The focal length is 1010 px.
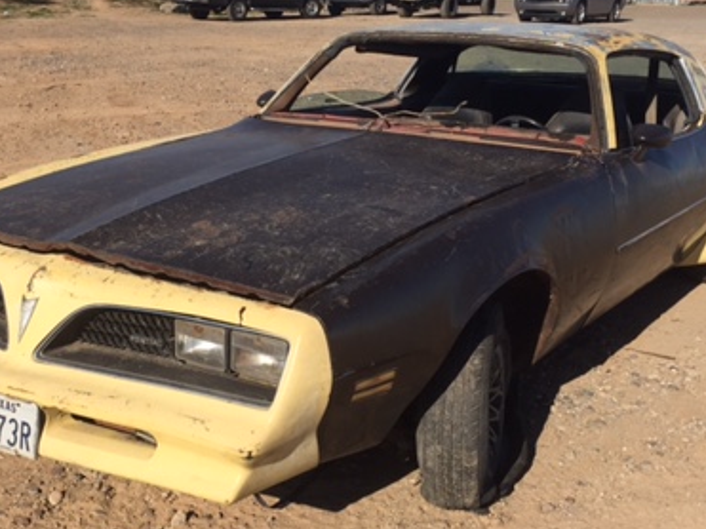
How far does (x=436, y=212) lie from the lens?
3133 millimetres

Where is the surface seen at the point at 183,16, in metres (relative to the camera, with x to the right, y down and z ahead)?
(-5.10, -7.47, 30.18)

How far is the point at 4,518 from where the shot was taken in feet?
10.3

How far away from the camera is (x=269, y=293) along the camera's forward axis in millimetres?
2560

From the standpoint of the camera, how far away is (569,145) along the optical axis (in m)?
3.97

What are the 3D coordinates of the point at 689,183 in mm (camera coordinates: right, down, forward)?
(1508, -364, 4598)

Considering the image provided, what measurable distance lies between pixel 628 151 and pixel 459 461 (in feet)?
5.33

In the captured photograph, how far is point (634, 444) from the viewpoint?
12.4 feet

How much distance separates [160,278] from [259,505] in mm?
996

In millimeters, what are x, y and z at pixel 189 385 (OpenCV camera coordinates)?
(-417, 307, 2573)

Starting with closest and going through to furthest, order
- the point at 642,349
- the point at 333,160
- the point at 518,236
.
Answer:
the point at 518,236, the point at 333,160, the point at 642,349

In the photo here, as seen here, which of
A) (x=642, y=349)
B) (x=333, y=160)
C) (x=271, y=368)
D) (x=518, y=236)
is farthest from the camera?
(x=642, y=349)

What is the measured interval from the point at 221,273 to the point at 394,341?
491 millimetres

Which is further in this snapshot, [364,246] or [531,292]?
[531,292]

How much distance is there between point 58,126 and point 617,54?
6333mm

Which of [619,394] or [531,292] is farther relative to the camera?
[619,394]

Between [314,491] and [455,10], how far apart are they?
93.9 feet

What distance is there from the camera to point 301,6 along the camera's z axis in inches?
1167

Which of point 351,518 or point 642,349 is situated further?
point 642,349

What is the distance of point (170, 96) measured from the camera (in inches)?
456

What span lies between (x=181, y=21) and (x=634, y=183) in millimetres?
24323

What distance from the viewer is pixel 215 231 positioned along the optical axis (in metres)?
2.98

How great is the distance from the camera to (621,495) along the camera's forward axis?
3449 millimetres
